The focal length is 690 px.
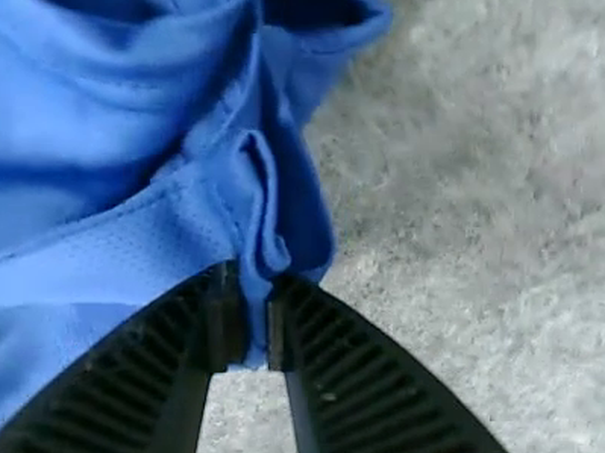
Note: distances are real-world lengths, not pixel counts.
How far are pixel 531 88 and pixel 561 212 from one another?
0.106ft

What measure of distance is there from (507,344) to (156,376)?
11.2 cm

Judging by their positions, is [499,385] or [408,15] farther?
[499,385]

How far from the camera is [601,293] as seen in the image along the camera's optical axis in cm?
17.8

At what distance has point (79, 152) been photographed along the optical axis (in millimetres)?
145

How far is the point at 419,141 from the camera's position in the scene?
161 mm

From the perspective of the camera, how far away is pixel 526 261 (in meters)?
0.17

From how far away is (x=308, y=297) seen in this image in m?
0.12

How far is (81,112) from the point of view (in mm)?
141

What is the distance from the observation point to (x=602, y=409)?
19.4 cm

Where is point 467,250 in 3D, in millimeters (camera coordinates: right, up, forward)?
(41, -6, 173)

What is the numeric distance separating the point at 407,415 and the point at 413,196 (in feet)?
0.27

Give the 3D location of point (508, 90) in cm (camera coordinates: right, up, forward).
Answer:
(4.6, 3.1, 15.6)

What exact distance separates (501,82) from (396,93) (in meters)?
0.02

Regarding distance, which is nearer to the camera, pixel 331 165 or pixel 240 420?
pixel 331 165

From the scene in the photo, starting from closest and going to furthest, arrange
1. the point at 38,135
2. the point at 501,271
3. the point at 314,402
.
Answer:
the point at 314,402 → the point at 38,135 → the point at 501,271

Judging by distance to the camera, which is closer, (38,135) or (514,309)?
(38,135)

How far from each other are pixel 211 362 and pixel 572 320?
0.10m

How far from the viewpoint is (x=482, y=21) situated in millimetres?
149

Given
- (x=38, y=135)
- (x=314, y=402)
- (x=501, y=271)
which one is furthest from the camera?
(x=501, y=271)

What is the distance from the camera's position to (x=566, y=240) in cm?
17.2

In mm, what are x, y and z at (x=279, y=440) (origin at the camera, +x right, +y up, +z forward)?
(-6, -60, 198)

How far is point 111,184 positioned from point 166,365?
6.0 cm
